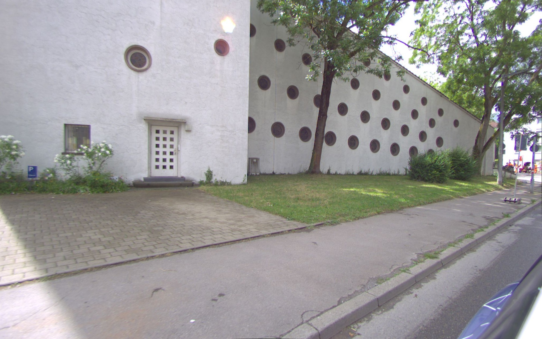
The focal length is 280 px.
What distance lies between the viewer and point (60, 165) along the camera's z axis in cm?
989

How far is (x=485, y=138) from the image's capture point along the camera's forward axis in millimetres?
21886

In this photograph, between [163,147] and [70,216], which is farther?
[163,147]

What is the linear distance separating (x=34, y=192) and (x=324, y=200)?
8.98 m

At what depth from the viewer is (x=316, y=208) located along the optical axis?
24.0ft

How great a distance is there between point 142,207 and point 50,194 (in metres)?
3.50

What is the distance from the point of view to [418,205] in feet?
30.3

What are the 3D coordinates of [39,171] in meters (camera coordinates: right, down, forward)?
(-8.03, 0.16, 9.88)

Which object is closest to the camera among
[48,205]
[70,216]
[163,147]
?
[70,216]

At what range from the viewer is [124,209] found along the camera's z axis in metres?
6.68

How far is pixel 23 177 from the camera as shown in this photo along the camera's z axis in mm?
8644

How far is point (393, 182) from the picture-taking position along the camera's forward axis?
14669mm

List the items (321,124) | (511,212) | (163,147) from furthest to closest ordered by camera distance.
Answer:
(321,124) → (163,147) → (511,212)

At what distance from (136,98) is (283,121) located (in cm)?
953

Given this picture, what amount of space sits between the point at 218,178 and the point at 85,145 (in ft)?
17.1

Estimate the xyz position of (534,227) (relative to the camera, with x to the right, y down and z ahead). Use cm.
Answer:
(683, 150, 716)

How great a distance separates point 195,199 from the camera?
336 inches

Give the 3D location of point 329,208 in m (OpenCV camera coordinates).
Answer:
(1.67, 1.09, 7.60)

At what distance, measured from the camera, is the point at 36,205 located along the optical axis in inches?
267

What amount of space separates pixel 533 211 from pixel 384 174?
11421 millimetres

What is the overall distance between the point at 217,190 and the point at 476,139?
1019 inches

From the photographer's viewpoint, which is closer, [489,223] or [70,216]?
[70,216]

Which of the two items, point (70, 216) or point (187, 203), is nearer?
point (70, 216)
